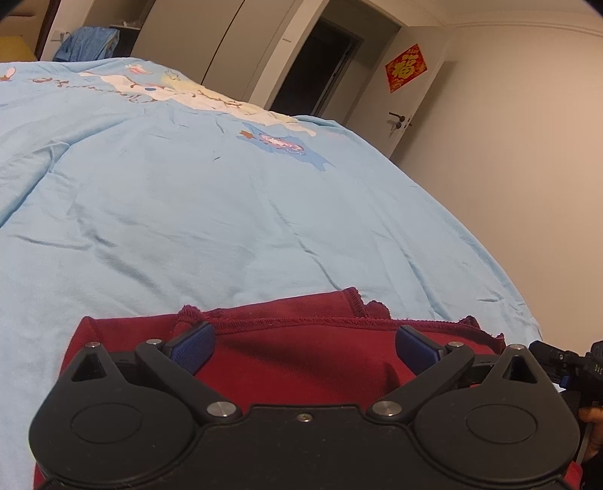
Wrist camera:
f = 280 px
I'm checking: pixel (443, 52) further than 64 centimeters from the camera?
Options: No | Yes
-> Yes
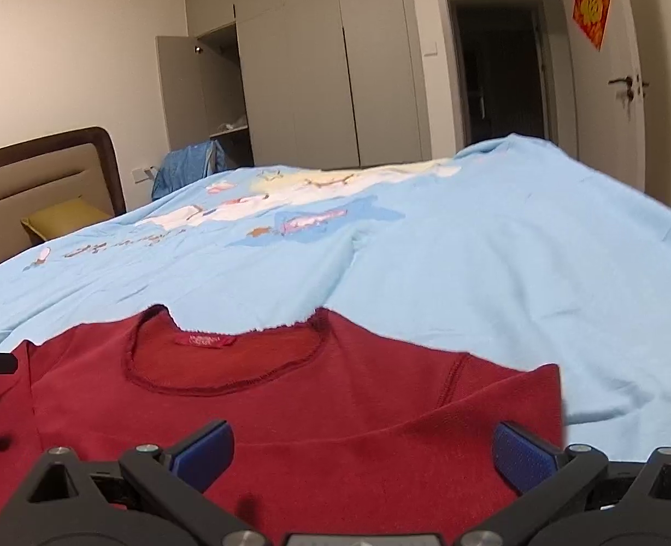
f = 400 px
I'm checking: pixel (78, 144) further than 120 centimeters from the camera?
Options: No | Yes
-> Yes
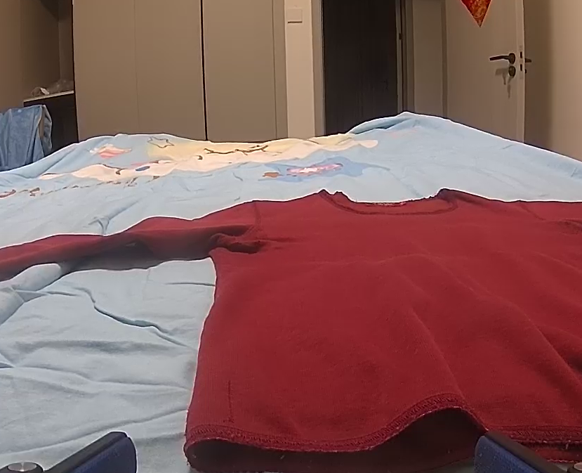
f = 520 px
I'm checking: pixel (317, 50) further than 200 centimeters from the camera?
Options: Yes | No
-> Yes
